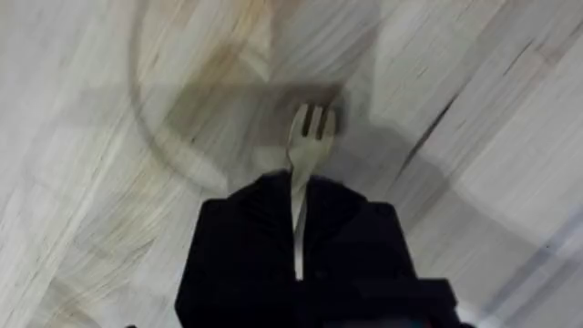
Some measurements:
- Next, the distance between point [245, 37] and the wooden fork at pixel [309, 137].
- Approx. 6.7 cm.
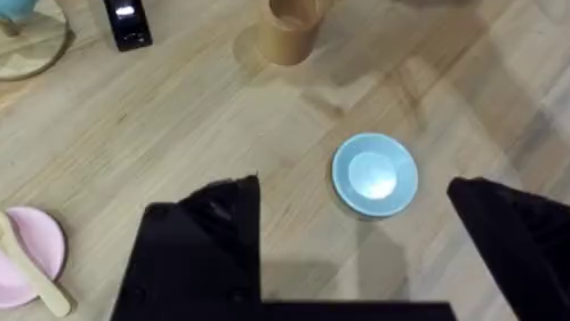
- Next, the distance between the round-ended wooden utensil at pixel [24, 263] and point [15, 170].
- Approx. 8.8 cm.
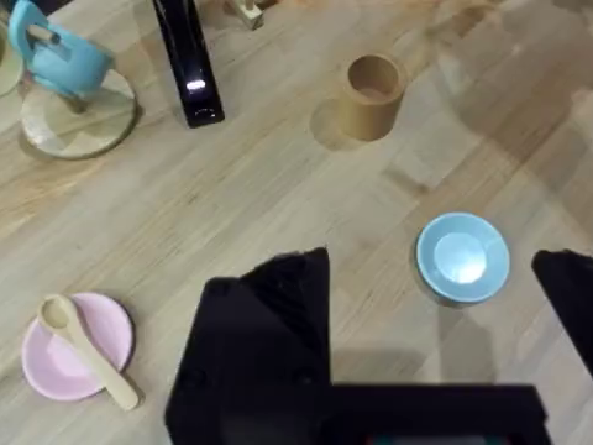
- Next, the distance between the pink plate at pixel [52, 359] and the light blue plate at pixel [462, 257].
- Approx. 33.5 cm.
